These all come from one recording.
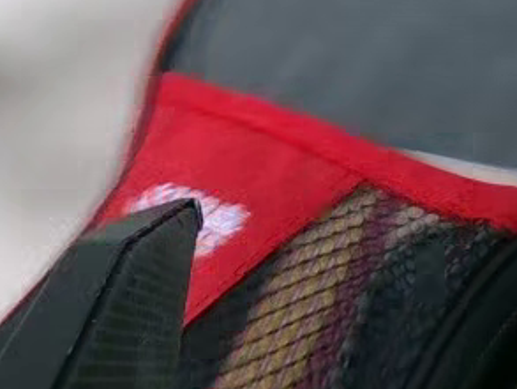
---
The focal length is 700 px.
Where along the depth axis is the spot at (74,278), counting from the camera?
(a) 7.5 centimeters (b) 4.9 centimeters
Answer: a
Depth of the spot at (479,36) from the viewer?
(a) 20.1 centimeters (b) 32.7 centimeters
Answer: a
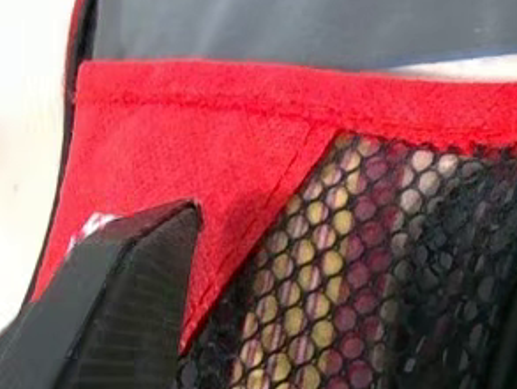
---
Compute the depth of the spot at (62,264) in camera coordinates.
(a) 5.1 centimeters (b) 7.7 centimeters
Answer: b
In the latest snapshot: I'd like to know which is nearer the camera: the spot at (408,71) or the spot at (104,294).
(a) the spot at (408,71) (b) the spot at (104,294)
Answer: b
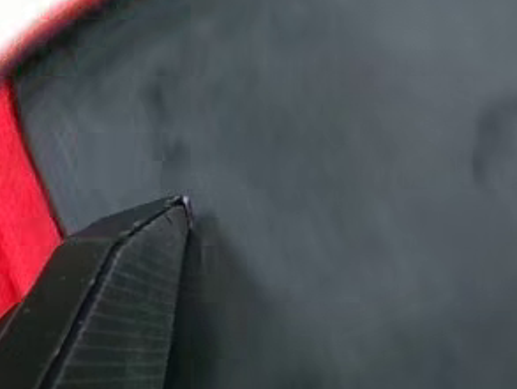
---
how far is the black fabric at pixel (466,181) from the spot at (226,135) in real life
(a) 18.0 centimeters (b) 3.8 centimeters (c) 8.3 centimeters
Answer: b
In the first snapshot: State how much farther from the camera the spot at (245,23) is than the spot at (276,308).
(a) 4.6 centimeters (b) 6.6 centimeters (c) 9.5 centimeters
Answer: b
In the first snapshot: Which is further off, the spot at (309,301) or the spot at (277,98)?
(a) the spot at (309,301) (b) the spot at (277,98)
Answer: b
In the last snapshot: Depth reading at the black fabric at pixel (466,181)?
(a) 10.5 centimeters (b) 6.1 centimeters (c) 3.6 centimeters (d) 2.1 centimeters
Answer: a
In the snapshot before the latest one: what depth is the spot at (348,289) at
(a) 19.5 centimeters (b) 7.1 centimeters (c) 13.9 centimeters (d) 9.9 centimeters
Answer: d
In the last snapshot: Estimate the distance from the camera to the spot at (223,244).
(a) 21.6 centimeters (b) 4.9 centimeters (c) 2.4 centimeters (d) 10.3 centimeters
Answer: d
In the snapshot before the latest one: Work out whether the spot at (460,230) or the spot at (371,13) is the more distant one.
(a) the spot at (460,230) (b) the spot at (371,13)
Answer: b
